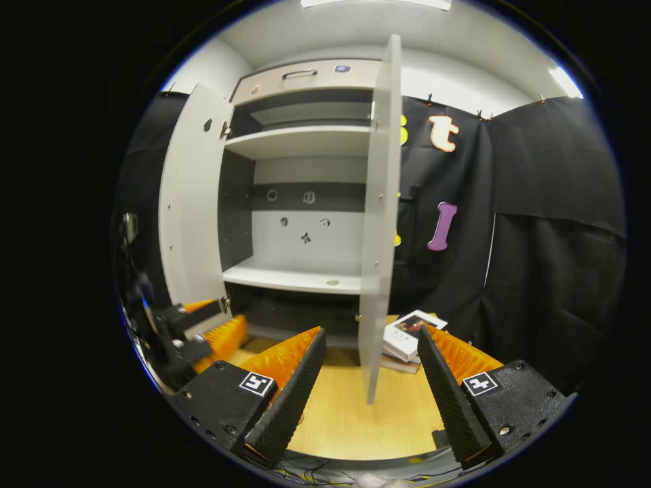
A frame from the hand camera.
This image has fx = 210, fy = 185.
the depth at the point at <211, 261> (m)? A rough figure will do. 0.56
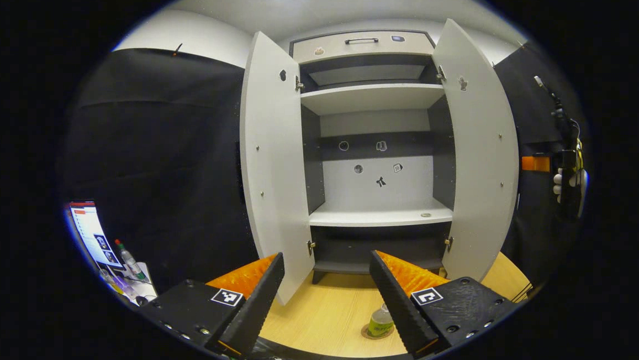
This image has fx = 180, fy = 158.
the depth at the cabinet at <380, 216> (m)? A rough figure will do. 0.54
